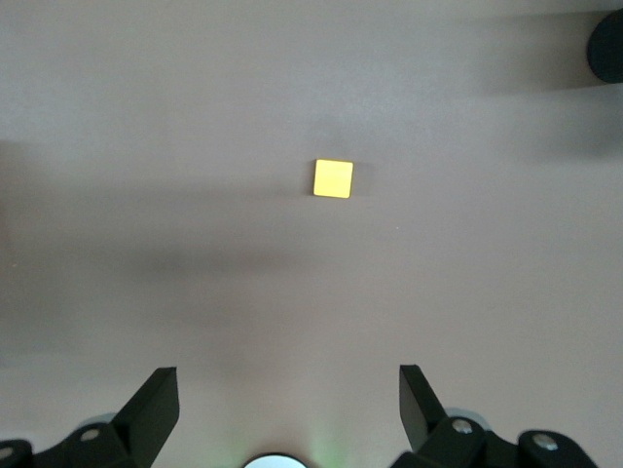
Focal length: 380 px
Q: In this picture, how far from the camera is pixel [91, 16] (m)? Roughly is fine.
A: 0.51 meters.
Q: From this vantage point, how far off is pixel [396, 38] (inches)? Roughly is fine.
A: 20 inches.
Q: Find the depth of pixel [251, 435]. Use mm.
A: 686 millimeters.
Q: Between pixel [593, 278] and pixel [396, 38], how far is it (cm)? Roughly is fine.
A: 49 centimeters.
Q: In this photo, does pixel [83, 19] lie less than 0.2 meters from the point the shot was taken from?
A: No.
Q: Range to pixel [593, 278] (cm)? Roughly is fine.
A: 61 centimeters.
